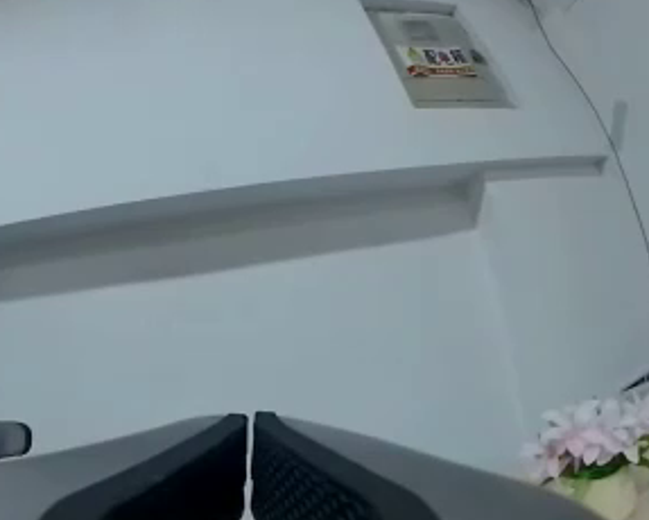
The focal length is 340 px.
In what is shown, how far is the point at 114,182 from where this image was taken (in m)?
0.713

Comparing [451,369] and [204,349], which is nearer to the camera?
[204,349]

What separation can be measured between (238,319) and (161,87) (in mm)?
682

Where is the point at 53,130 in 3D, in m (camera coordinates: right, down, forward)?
(-0.723, -0.360, 0.712)

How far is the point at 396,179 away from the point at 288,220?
0.330m

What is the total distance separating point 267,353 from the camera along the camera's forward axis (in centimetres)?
84.1

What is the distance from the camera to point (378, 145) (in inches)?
35.55

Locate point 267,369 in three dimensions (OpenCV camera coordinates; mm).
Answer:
(-136, 277, 829)

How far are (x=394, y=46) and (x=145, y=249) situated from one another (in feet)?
3.549

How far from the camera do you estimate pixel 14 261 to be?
72.9 cm

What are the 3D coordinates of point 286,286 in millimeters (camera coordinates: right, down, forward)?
(-101, 70, 903)

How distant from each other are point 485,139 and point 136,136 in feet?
3.298

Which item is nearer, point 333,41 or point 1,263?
point 1,263

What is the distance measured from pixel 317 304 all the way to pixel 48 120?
0.914m

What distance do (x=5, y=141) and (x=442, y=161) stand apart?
1.236 meters

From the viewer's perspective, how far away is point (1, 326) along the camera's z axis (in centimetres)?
67.4

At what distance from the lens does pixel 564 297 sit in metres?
0.980

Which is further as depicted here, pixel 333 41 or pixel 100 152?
pixel 333 41

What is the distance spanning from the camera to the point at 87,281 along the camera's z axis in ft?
2.537

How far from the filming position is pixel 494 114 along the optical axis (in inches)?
41.49

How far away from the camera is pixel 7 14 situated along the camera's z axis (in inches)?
30.89
